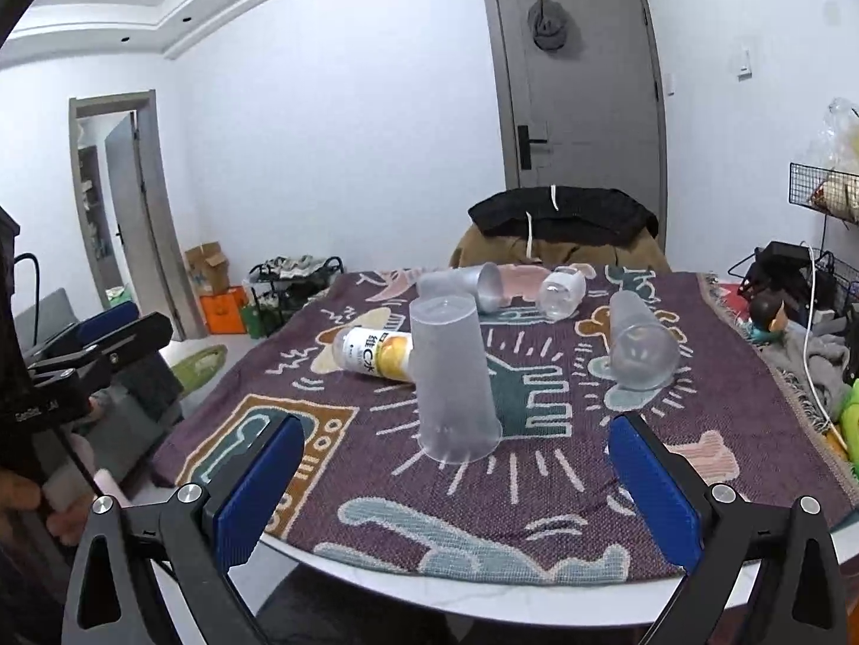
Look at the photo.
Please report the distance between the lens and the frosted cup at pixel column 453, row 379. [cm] 30.6 centimeters or so.
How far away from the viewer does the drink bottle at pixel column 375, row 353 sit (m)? The camera is 0.447 meters from the drink bottle at pixel column 375, row 353.
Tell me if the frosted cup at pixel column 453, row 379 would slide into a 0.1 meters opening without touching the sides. Yes.
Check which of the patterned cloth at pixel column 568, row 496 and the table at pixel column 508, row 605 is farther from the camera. The patterned cloth, it's more distant.
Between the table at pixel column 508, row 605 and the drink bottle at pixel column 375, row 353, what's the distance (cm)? 32.6 centimeters or so.
